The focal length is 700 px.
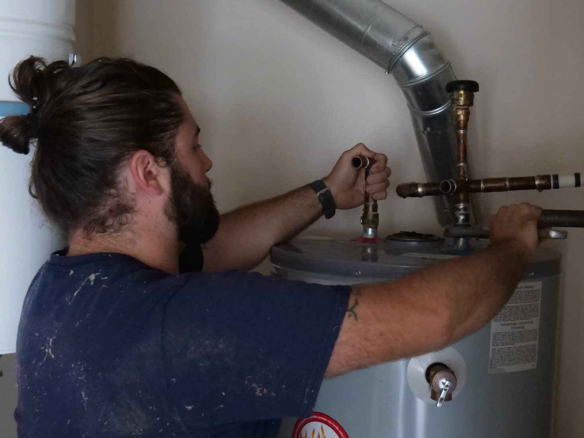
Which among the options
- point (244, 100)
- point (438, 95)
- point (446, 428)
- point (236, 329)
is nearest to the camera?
point (236, 329)

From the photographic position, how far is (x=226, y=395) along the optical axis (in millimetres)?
856

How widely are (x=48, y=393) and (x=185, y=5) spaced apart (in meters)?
1.19

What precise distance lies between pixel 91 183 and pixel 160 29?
3.09ft

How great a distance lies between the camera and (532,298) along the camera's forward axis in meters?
1.06

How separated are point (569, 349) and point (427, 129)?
0.61m

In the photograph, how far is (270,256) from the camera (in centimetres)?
134

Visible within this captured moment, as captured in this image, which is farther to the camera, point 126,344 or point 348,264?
point 348,264

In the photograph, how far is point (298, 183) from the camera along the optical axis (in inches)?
70.2

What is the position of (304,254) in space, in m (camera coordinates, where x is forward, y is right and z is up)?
(1.15, 0.02, -0.06)

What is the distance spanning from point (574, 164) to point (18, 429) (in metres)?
1.24

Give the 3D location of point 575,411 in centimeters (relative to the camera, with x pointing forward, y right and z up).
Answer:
(157, 65, -44)

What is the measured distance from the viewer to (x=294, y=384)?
838 millimetres

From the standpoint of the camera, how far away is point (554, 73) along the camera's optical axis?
157 cm

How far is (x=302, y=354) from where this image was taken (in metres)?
0.83

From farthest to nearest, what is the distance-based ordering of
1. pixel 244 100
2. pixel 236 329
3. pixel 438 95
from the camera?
pixel 244 100
pixel 438 95
pixel 236 329

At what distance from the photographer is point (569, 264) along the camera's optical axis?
157 cm

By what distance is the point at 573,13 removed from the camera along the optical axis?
1.54 metres

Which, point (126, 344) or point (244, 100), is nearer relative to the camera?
point (126, 344)

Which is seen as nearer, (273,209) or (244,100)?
(273,209)

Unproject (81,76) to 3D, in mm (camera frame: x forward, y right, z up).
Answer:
(1042, -306, 206)

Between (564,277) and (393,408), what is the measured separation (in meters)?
0.73

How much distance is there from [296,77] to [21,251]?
904mm
